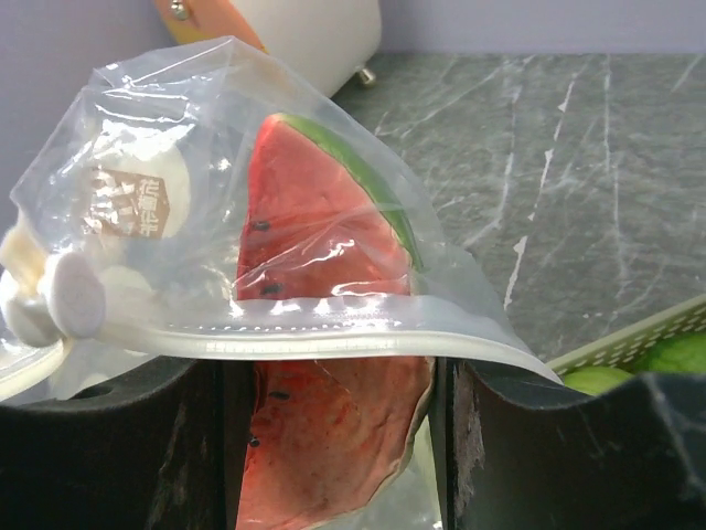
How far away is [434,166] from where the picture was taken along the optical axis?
20.60 inches

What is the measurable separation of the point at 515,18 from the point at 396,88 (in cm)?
17.1

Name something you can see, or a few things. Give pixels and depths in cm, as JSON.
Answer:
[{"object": "red watermelon slice", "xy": [331, 442], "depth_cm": 13.1}, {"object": "zipper strip", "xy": [331, 337], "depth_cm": 10.8}]

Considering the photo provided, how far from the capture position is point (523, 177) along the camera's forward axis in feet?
1.564

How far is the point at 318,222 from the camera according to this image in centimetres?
13.5

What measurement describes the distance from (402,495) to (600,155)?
0.393 meters

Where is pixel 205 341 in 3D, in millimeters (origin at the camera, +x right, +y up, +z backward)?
(-40, -20, -110)

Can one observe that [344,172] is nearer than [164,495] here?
No

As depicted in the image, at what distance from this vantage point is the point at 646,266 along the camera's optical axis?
0.390 m

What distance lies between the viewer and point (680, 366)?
0.286 m

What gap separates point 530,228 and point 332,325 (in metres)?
0.382

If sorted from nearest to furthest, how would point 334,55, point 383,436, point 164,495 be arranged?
point 164,495
point 383,436
point 334,55

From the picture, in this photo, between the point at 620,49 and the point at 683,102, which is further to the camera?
the point at 620,49

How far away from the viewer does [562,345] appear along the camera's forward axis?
381mm

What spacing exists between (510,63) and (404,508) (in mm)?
533

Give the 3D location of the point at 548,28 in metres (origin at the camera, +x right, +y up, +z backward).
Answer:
(0.230, 0.287, -0.527)

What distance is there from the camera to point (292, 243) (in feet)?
0.436

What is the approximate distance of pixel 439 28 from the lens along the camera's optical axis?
23.10 inches
